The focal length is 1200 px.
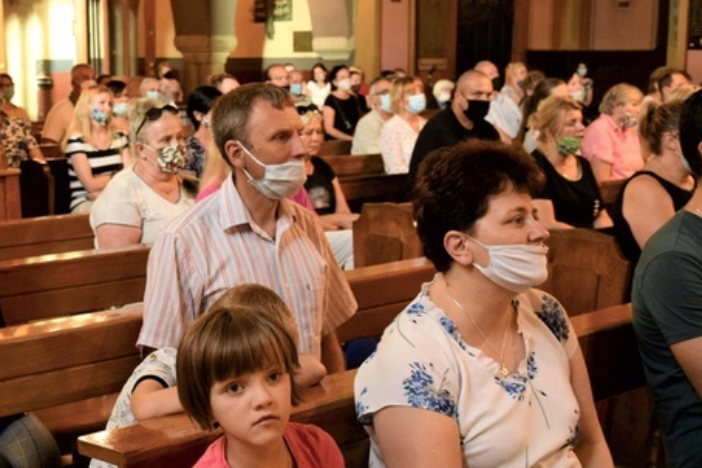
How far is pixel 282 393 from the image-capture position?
200cm

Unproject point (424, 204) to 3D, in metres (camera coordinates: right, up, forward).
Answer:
(0.14, 0.06, 2.37)

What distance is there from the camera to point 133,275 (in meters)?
4.17

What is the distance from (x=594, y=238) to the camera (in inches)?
182

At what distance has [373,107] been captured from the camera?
32.6 ft

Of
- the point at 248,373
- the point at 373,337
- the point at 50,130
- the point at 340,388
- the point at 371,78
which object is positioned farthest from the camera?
the point at 371,78

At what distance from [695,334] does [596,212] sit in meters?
3.08

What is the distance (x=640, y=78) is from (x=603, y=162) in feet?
34.6

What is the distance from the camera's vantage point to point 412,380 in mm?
2181

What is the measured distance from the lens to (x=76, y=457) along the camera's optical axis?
12.2ft

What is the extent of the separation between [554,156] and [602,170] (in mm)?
1732

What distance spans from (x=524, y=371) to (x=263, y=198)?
34.0 inches

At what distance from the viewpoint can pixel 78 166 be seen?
6.54 meters

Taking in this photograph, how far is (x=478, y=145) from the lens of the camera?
2388 mm

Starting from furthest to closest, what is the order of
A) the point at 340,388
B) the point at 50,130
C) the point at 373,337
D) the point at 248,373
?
the point at 50,130 → the point at 373,337 → the point at 340,388 → the point at 248,373

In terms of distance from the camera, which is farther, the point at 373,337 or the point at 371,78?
the point at 371,78

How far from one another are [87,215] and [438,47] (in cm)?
1195

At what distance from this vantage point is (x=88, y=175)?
6.54 meters

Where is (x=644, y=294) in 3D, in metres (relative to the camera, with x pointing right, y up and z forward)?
(0.69, -0.14, 2.88)

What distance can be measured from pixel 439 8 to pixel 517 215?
572 inches

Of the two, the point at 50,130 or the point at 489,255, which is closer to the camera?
the point at 489,255

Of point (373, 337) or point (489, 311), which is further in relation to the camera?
point (373, 337)

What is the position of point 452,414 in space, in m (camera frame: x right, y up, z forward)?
(0.18, -0.33, 2.19)
